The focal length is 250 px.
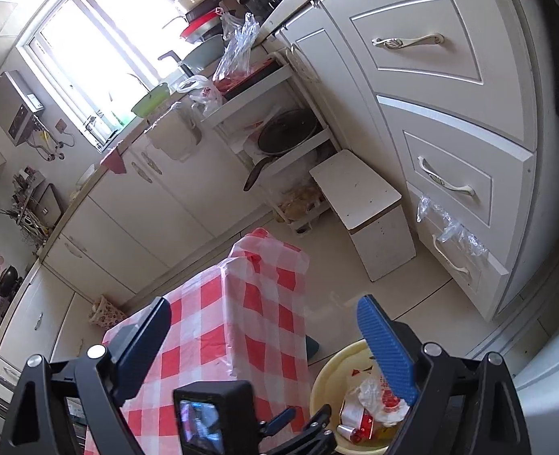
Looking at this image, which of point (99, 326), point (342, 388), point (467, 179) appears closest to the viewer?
point (467, 179)

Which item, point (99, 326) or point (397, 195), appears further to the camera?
point (99, 326)

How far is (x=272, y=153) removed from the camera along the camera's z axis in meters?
0.841

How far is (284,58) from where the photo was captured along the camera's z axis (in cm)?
66.7

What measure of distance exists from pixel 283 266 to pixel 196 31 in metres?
1.081

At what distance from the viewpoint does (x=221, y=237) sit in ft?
4.008

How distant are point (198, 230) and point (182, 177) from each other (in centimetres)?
28.1

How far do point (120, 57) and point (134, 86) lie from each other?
24.3 cm

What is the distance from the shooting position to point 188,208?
3.640ft

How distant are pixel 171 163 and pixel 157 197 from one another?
0.182 metres

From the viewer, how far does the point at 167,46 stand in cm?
107.3

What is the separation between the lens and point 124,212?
1045mm

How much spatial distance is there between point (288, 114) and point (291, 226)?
43.3cm

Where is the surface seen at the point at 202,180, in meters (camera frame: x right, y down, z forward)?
(-0.338, -0.208, 1.054)

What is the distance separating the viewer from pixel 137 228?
1104mm

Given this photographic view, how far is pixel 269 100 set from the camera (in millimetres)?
870

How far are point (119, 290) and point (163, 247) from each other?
486 millimetres

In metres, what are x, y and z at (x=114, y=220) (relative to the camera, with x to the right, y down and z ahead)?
(-0.820, -0.043, 1.052)

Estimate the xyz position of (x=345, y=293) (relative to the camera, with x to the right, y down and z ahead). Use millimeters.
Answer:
(197, 193, 705)

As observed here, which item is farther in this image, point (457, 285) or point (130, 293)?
point (130, 293)

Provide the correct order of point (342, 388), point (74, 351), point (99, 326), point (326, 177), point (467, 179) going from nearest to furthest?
1. point (467, 179)
2. point (342, 388)
3. point (326, 177)
4. point (74, 351)
5. point (99, 326)

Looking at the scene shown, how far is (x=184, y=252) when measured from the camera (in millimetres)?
1226

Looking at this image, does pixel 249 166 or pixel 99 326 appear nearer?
pixel 249 166
